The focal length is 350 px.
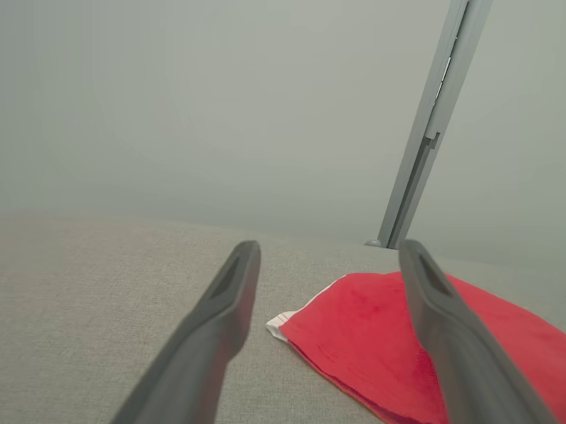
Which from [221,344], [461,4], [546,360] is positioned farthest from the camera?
[461,4]

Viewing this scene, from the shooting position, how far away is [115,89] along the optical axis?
0.664m

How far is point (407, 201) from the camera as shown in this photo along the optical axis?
0.752 m

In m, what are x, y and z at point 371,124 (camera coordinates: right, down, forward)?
(0.175, -0.171, 0.675)

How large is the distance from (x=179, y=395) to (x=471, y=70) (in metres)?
0.746

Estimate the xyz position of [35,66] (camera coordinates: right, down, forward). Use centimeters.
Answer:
(-41.7, -24.6, 65.1)

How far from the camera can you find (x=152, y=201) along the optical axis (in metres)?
0.754

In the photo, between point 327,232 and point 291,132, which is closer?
point 291,132

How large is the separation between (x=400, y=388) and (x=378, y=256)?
22.2cm

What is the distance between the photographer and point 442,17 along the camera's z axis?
59.4 centimetres

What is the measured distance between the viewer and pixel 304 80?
645 millimetres

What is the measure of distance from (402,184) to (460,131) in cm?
15.9

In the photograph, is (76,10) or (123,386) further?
(76,10)

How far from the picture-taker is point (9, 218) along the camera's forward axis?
16.63 inches

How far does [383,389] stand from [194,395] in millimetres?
215

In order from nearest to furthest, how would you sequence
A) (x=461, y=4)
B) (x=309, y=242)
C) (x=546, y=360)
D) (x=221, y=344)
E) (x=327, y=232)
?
(x=221, y=344) < (x=546, y=360) < (x=309, y=242) < (x=461, y=4) < (x=327, y=232)

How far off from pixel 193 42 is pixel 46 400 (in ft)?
1.873

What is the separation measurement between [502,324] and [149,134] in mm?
653

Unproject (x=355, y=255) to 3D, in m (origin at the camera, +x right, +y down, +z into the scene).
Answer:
(0.094, 0.056, 0.439)

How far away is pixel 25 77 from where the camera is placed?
66.0cm

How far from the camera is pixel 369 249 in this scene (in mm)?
464

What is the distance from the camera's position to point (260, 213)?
2.491ft

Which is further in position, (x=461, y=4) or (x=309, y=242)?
(x=461, y=4)
